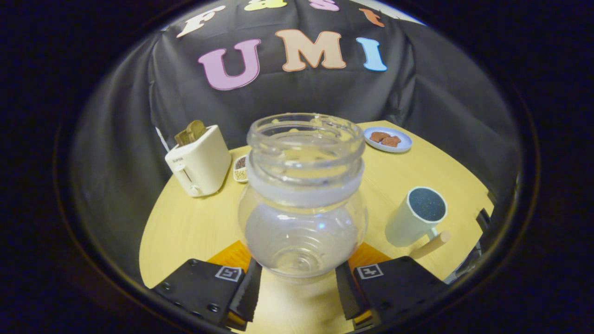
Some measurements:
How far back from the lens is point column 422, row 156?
~0.410 m
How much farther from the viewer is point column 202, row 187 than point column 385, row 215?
~0.078 m
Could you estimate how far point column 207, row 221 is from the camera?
~0.285 m
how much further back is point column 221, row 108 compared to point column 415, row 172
~0.265 m
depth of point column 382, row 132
~0.539 m
